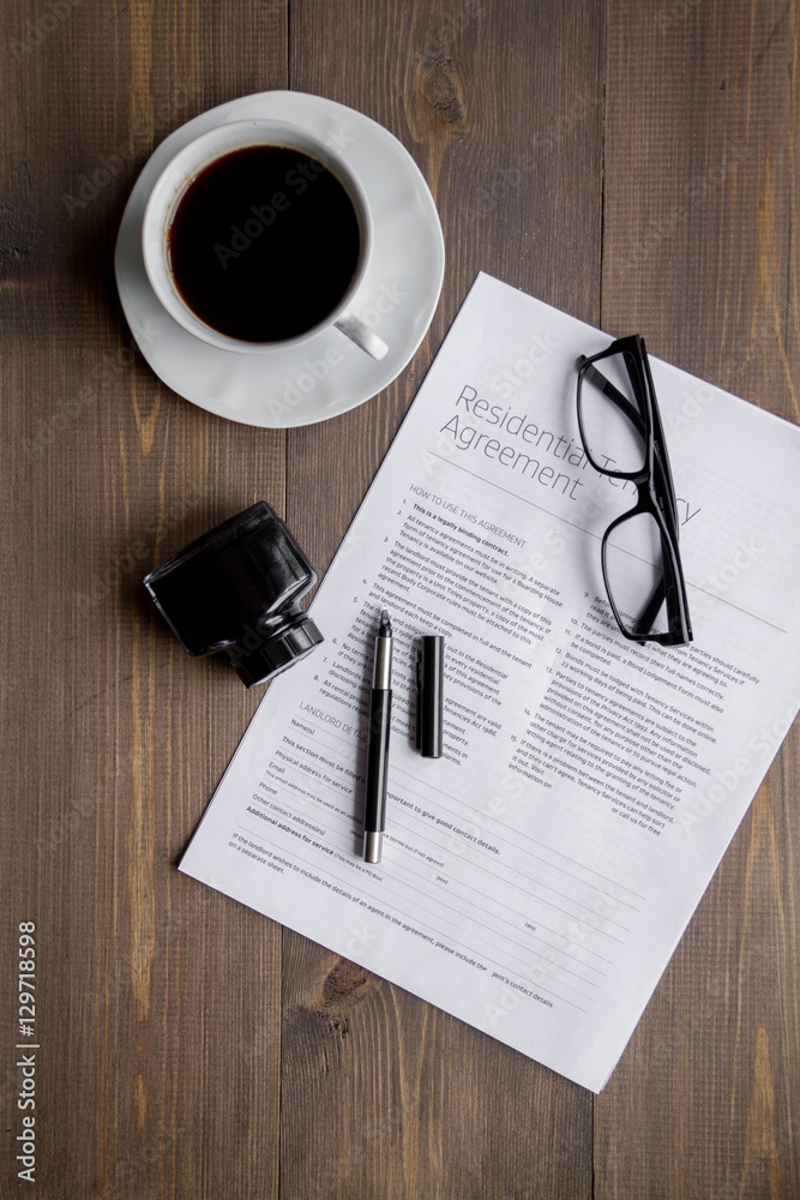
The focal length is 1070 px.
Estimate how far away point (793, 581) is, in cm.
48.2
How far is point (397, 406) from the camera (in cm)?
48.2
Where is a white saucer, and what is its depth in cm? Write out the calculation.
Position in the image: (330, 351)
Endpoints: (196, 403), (407, 151)
Size in pixels = √((407 − 196)² + (403 − 151)²) = 329 px
Physical size ≈ 13.7 cm
Distance from the camera = focal length × physical size ÷ size in pixels = 1070 × 13.7 ÷ 329 = 44.6 cm
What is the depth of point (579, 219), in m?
0.48
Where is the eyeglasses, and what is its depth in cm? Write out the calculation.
Position in the image: (654, 508)
Endpoints: (613, 342), (661, 645)
Size in pixels = √((661 − 613)² + (645 − 342)²) = 307 px
Physical size ≈ 13.8 cm
Distance from the camera = focal length × physical size ÷ size in pixels = 1070 × 13.8 ÷ 307 = 48.1 cm
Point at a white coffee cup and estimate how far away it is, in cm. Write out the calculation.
Position in the image: (175, 192)
Endpoints: (170, 161), (386, 346)
Size in pixels = √((386 − 170)² + (346 − 161)²) = 284 px
Physical size ≈ 11.1 cm
Distance from the camera = focal length × physical size ÷ size in pixels = 1070 × 11.1 ÷ 284 = 41.8 cm
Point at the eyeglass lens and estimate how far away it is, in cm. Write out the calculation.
Position in the image: (613, 415)
Endpoints: (603, 358), (623, 471)
Size in pixels = √((623 − 603)² + (471 − 358)²) = 115 px
Physical size ≈ 5.1 cm
Distance from the camera = focal length × physical size ÷ size in pixels = 1070 × 5.1 ÷ 115 = 47.5 cm
